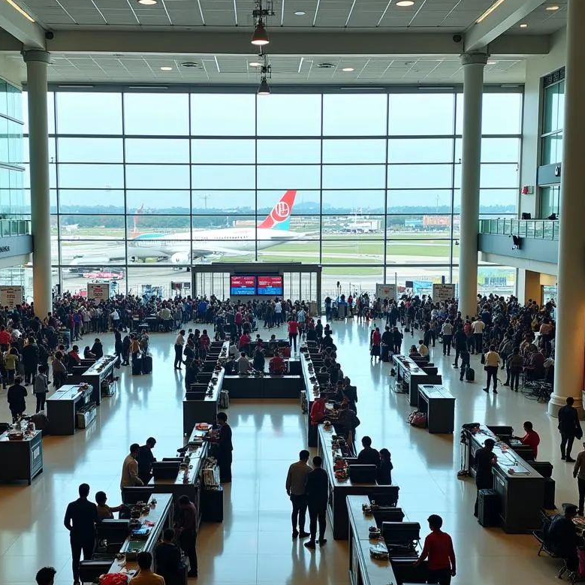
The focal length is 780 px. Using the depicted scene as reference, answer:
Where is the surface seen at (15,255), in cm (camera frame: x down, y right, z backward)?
(-130, -978, -2706)

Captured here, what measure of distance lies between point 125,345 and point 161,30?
10.8 metres

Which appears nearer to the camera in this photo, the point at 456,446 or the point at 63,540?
the point at 63,540

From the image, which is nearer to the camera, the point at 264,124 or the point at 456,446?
the point at 456,446

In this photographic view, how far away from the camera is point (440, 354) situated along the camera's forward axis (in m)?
27.0

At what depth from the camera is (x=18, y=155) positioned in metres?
35.4

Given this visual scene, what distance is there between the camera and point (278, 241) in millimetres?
37622

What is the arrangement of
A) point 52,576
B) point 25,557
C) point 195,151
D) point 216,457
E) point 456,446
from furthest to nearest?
point 195,151
point 456,446
point 216,457
point 25,557
point 52,576

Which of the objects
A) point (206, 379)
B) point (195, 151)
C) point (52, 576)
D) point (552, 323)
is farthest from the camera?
point (195, 151)

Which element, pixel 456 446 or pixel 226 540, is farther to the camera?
pixel 456 446

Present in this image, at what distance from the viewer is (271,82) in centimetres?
3613

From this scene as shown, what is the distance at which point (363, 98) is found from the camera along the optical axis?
36.7 metres

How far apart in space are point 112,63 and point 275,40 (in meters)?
7.56

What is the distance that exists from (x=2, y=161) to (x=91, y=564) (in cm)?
2832

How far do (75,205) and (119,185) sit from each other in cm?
236

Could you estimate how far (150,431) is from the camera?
16.5m

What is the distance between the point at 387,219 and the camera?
37514mm

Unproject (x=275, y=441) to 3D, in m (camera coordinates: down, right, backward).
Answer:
(3.05, -0.36, -15.87)

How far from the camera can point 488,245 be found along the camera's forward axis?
95.4ft

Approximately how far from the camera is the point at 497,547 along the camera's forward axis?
35.0 ft

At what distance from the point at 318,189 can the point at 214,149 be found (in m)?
5.29

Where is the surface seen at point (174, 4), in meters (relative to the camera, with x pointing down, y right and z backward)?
(-8.49, -3.48, -22.92)

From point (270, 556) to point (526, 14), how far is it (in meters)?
19.4
